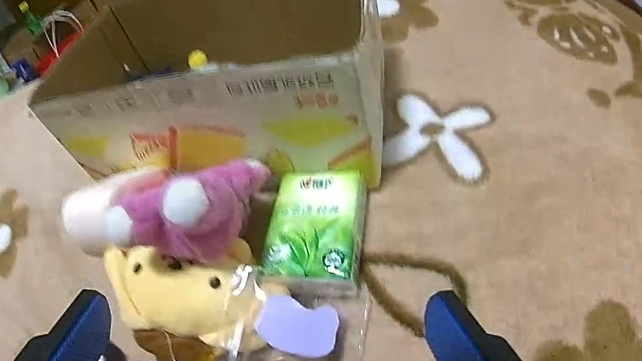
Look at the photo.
- Which side of the pink plush at 192,218, left or right from the camera's view, is nearer to the green tissue pack at 314,238 for a hand to reach in?
= right
- If the green tissue pack at 314,238 started tipping sideways toward the pink plush at 192,218, which side of the green tissue pack at 314,238, left or right as the camera sees it, would need a brace?
= left
